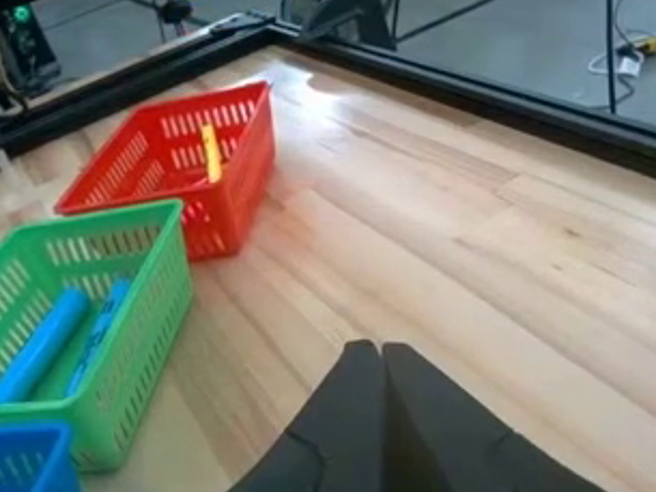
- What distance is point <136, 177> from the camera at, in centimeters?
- I'd say 50.4 centimeters.
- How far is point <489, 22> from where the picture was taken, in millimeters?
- About 3241 millimeters from the camera.
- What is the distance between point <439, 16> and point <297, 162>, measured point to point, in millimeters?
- Best guess: 3246 millimeters.
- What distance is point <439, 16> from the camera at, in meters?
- 3.516 meters from the camera.
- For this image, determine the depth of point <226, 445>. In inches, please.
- I'd estimate 11.9 inches.
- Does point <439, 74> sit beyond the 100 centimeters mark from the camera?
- No
